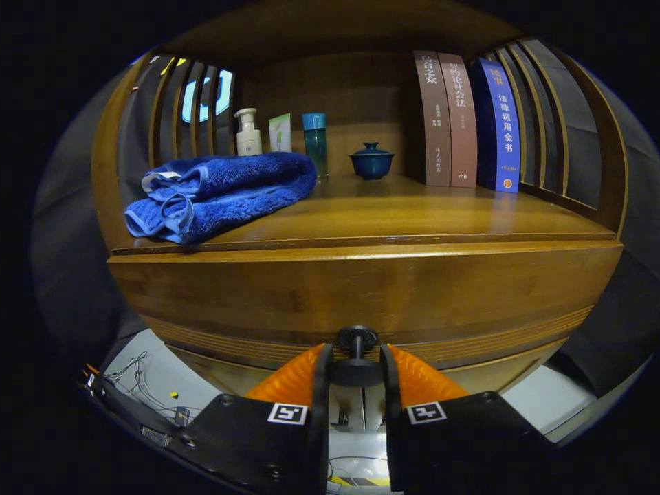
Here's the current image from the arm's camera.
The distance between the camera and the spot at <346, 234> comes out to 12.5 cm.
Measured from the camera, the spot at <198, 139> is 29.6 cm away.
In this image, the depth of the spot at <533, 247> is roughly 9.4 cm.
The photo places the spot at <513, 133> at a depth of 18.7 cm.
